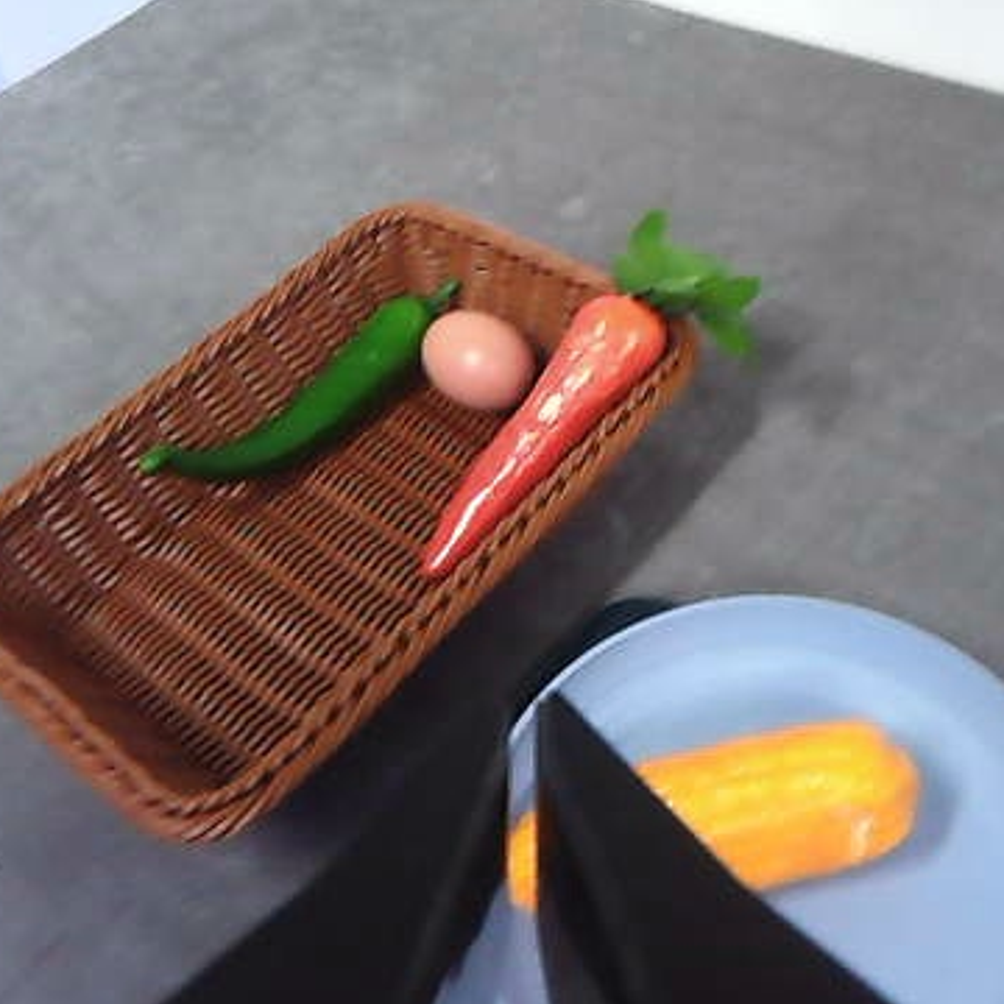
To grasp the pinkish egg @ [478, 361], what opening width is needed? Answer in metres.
0.051 meters
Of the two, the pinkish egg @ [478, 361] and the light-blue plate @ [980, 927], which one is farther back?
the pinkish egg
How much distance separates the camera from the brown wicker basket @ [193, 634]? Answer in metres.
0.516 meters
